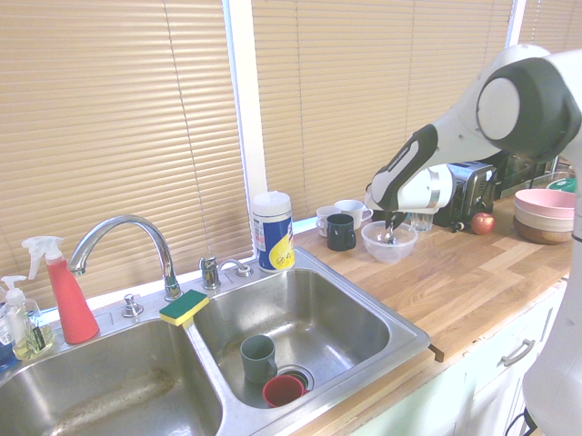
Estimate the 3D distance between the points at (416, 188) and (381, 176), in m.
0.078
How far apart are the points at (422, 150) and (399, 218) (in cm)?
41.6
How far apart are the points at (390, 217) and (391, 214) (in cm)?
1.2
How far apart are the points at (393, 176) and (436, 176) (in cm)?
11.0
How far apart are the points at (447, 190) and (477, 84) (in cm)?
28.1
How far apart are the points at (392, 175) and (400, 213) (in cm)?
30.2
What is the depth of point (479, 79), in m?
0.524
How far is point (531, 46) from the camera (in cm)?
48.2
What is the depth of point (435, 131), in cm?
61.2
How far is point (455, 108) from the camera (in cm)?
58.2
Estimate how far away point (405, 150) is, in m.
0.680
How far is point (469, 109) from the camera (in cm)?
54.5
